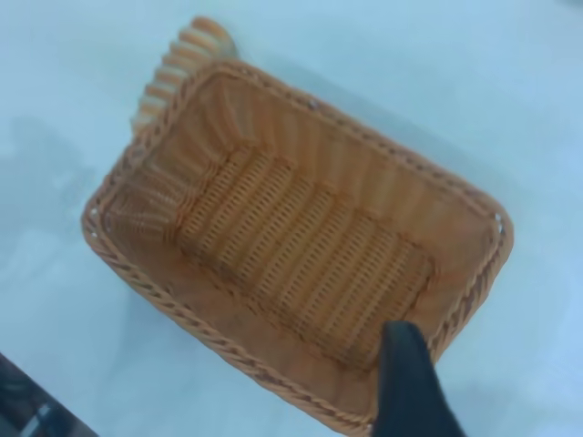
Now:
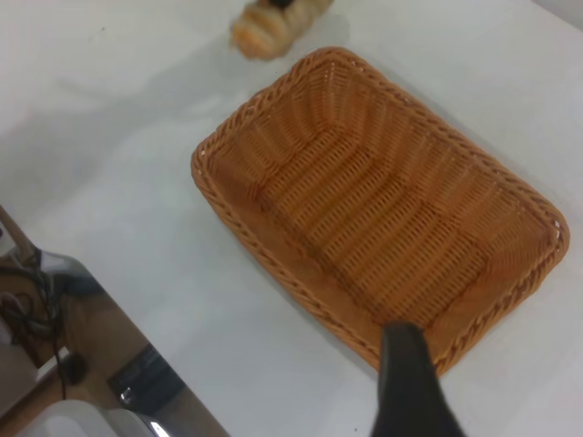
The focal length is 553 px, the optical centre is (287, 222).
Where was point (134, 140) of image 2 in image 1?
[31, 200]
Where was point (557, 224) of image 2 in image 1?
[498, 217]
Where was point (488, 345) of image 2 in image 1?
[454, 355]
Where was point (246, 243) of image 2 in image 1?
[160, 306]
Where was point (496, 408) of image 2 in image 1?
[474, 425]
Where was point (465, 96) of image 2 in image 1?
[382, 79]
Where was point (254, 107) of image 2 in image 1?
[142, 147]
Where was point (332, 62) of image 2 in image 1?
[222, 76]
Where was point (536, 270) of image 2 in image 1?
[482, 275]
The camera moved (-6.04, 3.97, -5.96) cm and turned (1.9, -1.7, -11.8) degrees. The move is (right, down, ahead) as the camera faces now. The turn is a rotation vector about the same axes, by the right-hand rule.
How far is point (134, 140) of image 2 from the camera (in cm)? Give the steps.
Match in image 1: (31, 200)
Lens distortion: small
Without the rotation = (31, 200) rotated by (-1.9, 1.7, 11.8) degrees = (59, 169)
Parallax in x = 59 - 134 = -75 px
Pixels from centre = 59 - 287 = -228 px
Depth = (focal length * move right - pixels from centre * move ahead) / parallax = (553 * (-6.04) - (-228) * (-5.96)) / (-75) = (-3340.12 - 1358.88) / (-75) = -4699 / (-75) = 62.7 cm
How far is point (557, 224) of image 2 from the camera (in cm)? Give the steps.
Match in image 1: (498, 217)
Lens distortion: small
Without the rotation = (498, 217) rotated by (-1.9, 1.7, 11.8) degrees = (512, 281)
Parallax in y = 281 - 224 = 57 px
Pixels from centre = 281 - 222 = 59 px
Depth = (focal length * move down - pixels from centre * move ahead) / parallax = (553 * 3.97 - 59 * (-5.96)) / 57 = (2195.41 - (-351.64)) / 57 = 2547.05 / 57 = 44.7 cm
